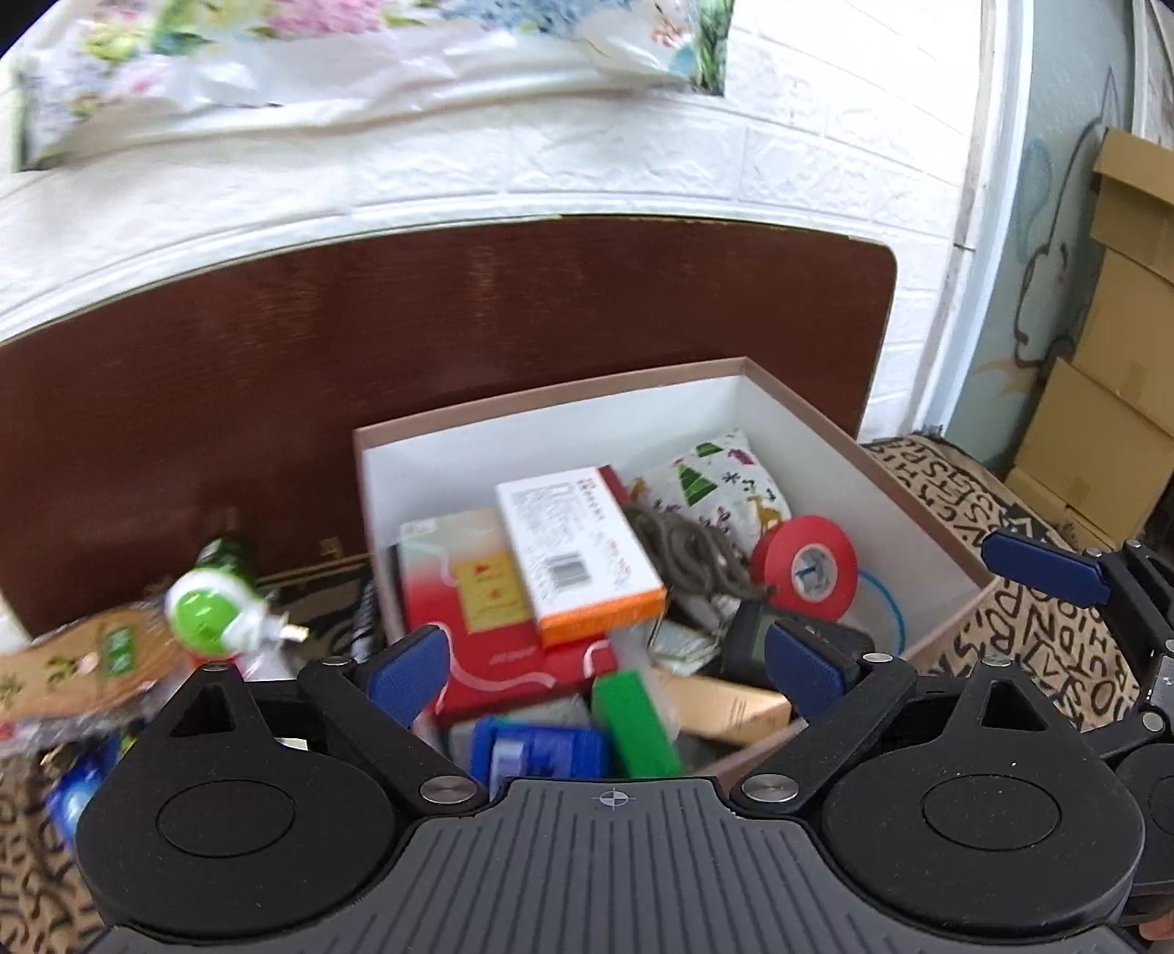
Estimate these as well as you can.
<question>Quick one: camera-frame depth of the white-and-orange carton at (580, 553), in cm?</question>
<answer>30.1 centimeters from the camera.</answer>
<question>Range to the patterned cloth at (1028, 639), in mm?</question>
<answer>Roughly 369 millimeters from the viewpoint.</answer>
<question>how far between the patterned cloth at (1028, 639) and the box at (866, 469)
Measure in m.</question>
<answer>Roughly 0.245 meters in a straight line.</answer>
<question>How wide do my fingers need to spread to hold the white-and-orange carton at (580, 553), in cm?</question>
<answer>Around 7.0 centimeters, I'd say.</answer>
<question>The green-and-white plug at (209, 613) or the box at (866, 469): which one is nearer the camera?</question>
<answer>Pretty sure it's the green-and-white plug.</answer>
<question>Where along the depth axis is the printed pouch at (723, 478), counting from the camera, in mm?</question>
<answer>Roughly 376 millimeters from the viewpoint.</answer>
